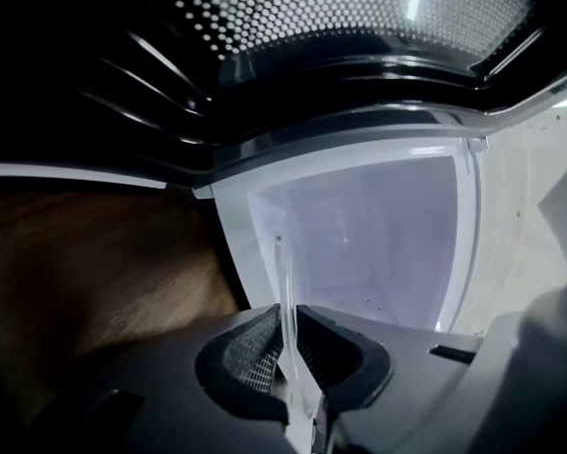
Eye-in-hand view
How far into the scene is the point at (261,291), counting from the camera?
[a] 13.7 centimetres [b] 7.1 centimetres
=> [a] 13.7 centimetres
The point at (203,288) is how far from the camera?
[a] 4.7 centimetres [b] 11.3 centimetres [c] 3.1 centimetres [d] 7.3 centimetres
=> [b] 11.3 centimetres
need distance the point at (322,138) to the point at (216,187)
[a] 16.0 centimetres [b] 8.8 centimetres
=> [b] 8.8 centimetres
